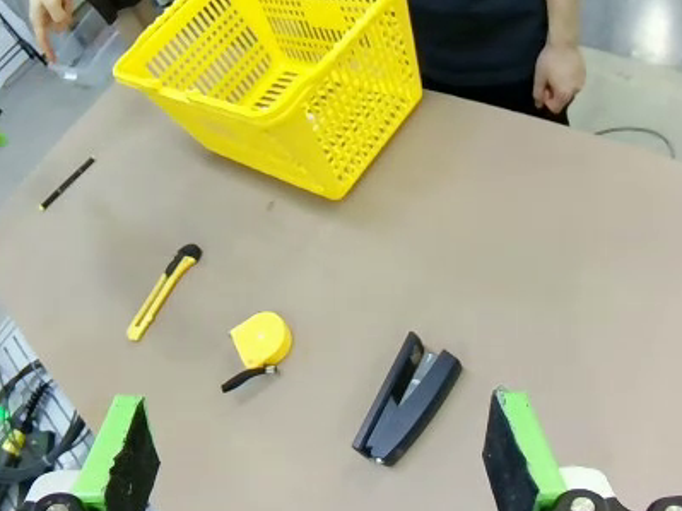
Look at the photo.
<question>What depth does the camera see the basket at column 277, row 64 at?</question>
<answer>Roughly 92.3 cm from the viewpoint.</answer>
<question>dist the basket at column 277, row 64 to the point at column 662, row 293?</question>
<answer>65.3 cm</answer>
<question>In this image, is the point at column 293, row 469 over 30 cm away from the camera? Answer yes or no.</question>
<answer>yes</answer>
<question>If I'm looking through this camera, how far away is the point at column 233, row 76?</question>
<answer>The camera is 88.9 cm from the point at column 233, row 76.</answer>
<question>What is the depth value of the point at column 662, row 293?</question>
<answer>51.8 cm, roughly.</answer>
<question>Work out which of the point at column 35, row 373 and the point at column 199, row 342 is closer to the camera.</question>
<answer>The point at column 199, row 342, I think.</answer>
